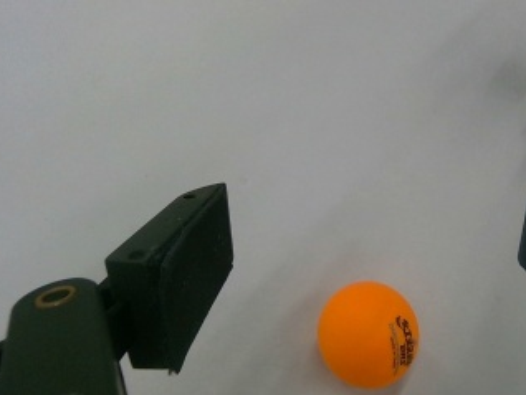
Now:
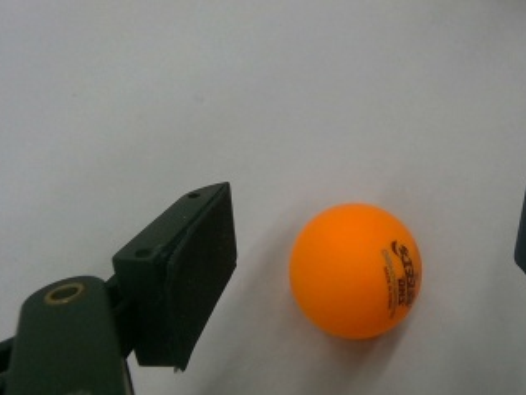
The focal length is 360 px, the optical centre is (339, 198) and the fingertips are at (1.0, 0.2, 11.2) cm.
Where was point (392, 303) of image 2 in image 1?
[396, 364]
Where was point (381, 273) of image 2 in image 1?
[387, 340]
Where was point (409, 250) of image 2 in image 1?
[409, 322]
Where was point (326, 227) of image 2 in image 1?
[346, 301]
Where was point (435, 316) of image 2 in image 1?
[431, 370]
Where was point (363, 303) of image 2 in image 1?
[371, 359]
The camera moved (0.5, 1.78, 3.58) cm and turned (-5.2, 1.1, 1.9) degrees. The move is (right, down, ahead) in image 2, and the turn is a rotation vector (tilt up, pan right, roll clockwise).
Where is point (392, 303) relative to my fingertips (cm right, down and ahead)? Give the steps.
Match in image 1: (396, 364)
Lens distortion: small
Corrected for the turn = (396, 364) rotated by (5.2, -1.1, -1.9) degrees = (392, 324)
Shift in y = 324 − 303 = 21 px
Pixels from centre = 324 − 198 = 126 px
Depth = (focal length × move down − pixels from centre × move ahead) ÷ shift = (360 × 1.78 − 126 × 3.58) ÷ 21 = (640.8 − 451.08) ÷ 21 = 189.72 ÷ 21 = 9.0 cm
Right of the camera = (x − centre x) × depth ÷ focal length = (392 − 339) × 9.0 ÷ 360 = 1.3 cm
Down from the camera = (y − centre y) × depth ÷ focal length = (303 − 198) × 9.0 ÷ 360 = 2.6 cm
Offset = (right, down, depth) − fingertips = (1.3, 2.6, 9.0) − (1.0, 0.2, 11.2) = (0.3, 2.4, -2.2) cm
Between the fingers? maybe
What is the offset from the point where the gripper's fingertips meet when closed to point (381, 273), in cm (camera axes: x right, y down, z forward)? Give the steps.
Match in image 1: (387, 340)
Lens distortion: small
Corrected for the turn = (387, 340) rotated by (5.2, -1.1, -1.9) degrees = (383, 302)
Shift in y = 302 − 273 = 29 px
Pixels from centre = 302 − 198 = 104 px
Depth = (focal length × move down − pixels from centre × move ahead) ÷ shift = (360 × 1.78 − 104 × 3.58) ÷ 29 = (640.8 − 372.32) ÷ 29 = 268.48 ÷ 29 = 9.3 cm
Right of the camera = (x − centre x) × depth ÷ focal length = (381 − 339) × 9.3 ÷ 360 = 1.1 cm
Down from the camera = (y − centre y) × depth ÷ focal length = (273 − 198) × 9.3 ÷ 360 = 1.9 cm
Offset = (right, down, depth) − fingertips = (1.1, 1.9, 9.3) − (1.0, 0.2, 11.2) = (0.1, 1.7, -1.9) cm
Between the fingers? maybe
